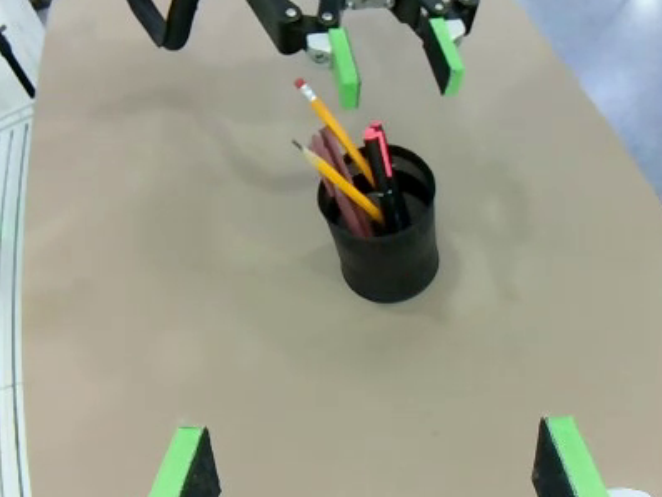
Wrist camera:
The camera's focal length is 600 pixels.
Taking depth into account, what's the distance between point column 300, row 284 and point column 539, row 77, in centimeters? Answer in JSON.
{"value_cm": 32.4}

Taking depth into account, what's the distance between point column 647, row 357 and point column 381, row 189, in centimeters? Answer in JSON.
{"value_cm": 24.2}

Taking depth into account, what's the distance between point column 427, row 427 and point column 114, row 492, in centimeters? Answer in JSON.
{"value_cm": 25.3}

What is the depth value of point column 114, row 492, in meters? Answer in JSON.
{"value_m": 0.436}

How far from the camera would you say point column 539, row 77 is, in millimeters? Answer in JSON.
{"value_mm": 582}

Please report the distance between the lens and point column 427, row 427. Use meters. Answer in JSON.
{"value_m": 0.422}

